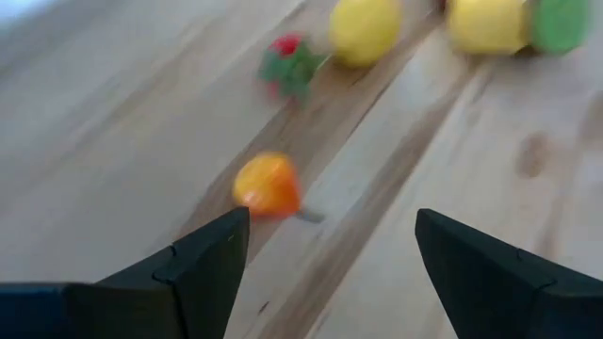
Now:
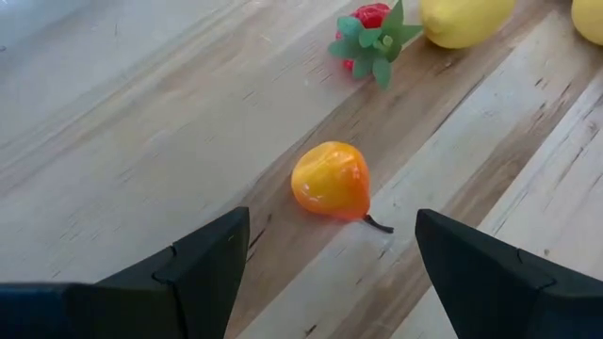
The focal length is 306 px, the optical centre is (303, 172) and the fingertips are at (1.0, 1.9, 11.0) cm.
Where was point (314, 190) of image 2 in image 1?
[253, 196]
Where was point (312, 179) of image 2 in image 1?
[251, 187]
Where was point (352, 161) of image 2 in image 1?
[281, 169]
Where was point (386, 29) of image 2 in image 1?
[299, 59]
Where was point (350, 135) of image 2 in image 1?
[283, 143]
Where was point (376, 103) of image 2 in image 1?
[301, 115]
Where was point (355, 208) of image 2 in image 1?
[288, 206]
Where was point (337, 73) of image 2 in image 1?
[266, 94]
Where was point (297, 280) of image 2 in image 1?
[250, 268]
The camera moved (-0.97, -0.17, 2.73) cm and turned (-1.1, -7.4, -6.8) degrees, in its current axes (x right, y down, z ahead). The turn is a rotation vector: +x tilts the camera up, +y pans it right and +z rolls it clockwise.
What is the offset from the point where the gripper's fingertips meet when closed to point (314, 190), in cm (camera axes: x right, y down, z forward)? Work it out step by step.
Same point in image 1: (253, 196)
Lens distortion: small
Without the rotation = (253, 196) rotated by (1.1, 7.4, 6.8) degrees = (291, 186)
Disparity in x = 291 - 314 = -23 px
Pixels from centre = 291 - 303 = -12 px
Depth = (focal length · move right - pixels from centre · move ahead) / disparity = (306 · (-0.97) - (-12) · 2.73) / (-23) = (-296.82 - (-32.76)) / (-23) = -264.06 / (-23) = 11.5 cm
Right of the camera = (x - centre x) · depth / focal length = (314 - 303) · 11.5 / 306 = 0.4 cm
Down from the camera = (y - centre y) · depth / focal length = (190 - 172) · 11.5 / 306 = 0.7 cm
Offset = (right, down, depth) - fingertips = (0.4, 0.7, 11.5) - (1.0, 1.9, 11.0) = (-0.6, -1.2, 0.5) cm
If I closed now, would that point be between the fingertips? maybe
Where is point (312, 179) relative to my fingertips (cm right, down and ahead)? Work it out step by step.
Same point in image 1: (251, 187)
Lens distortion: small
Without the rotation = (251, 187) rotated by (1.1, 7.4, 6.8) degrees = (290, 177)
Disparity in x = 290 - 312 = -22 px
Pixels from centre = 290 - 303 = -13 px
Depth = (focal length · move right - pixels from centre · move ahead) / disparity = (306 · (-0.97) - (-13) · 2.73) / (-22) = (-296.82 - (-35.49)) / (-22) = -261.33 / (-22) = 11.9 cm
Right of the camera = (x - centre x) · depth / focal length = (312 - 303) · 11.9 / 306 = 0.4 cm
Down from the camera = (y - centre y) · depth / focal length = (179 - 172) · 11.9 / 306 = 0.3 cm
Offset = (right, down, depth) - fingertips = (0.4, 0.3, 11.9) - (1.0, 1.9, 11.0) = (-0.6, -1.6, 0.9) cm
If I closed now, would that point be between the fingertips? maybe
